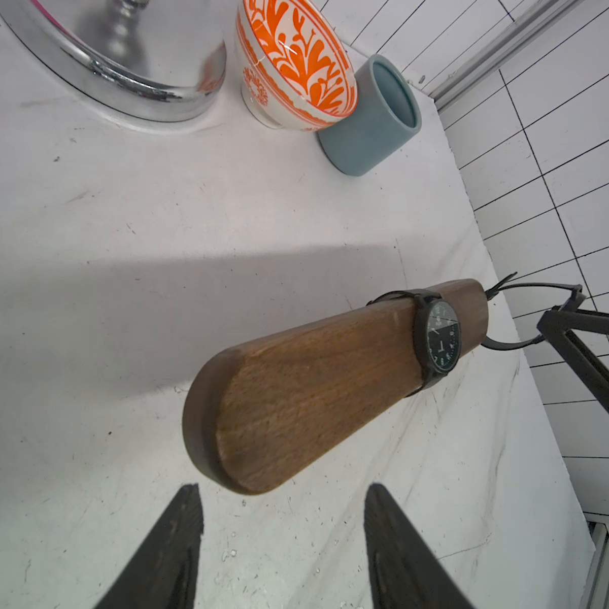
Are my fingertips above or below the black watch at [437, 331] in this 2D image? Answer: below
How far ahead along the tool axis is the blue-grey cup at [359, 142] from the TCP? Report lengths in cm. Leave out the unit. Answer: 28.5
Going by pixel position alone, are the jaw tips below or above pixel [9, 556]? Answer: above
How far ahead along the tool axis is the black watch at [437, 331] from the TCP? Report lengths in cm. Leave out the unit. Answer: 10.8
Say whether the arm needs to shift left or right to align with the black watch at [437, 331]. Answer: right
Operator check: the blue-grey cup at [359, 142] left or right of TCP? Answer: right
